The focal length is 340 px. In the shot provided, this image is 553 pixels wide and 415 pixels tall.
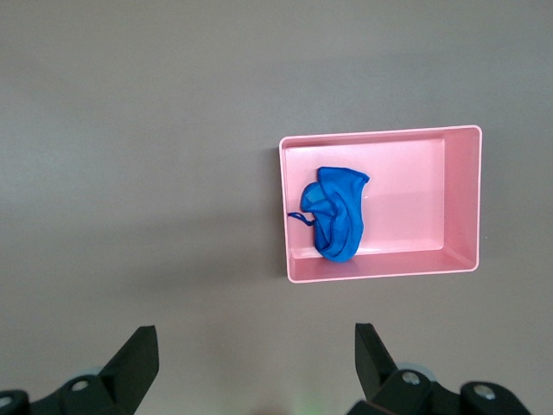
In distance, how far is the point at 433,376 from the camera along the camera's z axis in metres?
0.702

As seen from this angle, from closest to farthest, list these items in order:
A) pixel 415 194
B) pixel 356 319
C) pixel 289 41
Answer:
1. pixel 289 41
2. pixel 415 194
3. pixel 356 319

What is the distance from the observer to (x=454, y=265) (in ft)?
1.929

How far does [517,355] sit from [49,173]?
1.016 metres

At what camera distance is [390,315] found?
2.235 feet

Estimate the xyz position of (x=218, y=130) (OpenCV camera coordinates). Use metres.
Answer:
(-0.113, -0.146, 0.626)

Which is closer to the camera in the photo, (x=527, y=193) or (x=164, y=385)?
(x=527, y=193)

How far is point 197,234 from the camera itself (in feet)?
2.152

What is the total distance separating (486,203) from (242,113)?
1.639ft

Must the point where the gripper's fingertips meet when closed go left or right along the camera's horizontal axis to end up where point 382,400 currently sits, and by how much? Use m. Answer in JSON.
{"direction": "right", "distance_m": 0.040}

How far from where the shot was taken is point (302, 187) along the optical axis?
2.101 feet

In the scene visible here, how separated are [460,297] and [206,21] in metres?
0.725

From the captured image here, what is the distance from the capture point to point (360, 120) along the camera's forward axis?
62.2 centimetres

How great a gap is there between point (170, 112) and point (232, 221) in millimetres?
235

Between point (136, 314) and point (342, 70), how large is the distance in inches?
24.63

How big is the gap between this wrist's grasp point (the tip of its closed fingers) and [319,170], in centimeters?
48.6

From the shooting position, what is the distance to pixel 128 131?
0.626 m

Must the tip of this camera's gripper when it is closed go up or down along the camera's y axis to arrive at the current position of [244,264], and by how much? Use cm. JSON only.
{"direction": "down", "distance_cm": 5.2}

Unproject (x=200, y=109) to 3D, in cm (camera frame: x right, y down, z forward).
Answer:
(-14.6, -18.5, 62.0)

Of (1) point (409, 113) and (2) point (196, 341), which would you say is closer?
(1) point (409, 113)

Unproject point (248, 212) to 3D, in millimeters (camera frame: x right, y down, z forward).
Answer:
(-58, 7, 649)

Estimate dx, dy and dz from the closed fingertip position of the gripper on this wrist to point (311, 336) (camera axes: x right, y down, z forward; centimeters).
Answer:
(7.9, 20.4, 52.5)

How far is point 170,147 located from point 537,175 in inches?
27.64

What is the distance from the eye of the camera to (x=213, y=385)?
0.706 metres

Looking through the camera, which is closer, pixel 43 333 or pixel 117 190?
pixel 117 190

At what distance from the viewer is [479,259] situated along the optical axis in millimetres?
663

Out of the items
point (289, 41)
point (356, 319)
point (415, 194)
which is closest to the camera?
point (289, 41)
